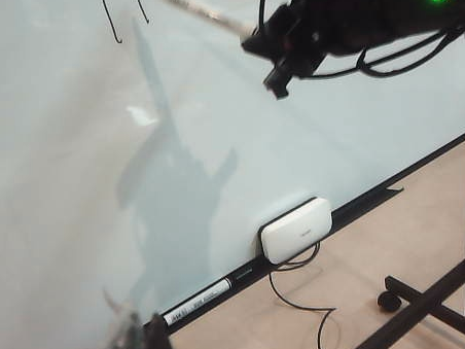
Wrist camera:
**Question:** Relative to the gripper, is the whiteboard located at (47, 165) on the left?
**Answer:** Yes.

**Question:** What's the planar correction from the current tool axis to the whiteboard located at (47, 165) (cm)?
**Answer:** Left: 14.8cm; down: 19.0cm.

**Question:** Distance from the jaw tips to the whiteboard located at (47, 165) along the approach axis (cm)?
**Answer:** Approx. 37.0cm.

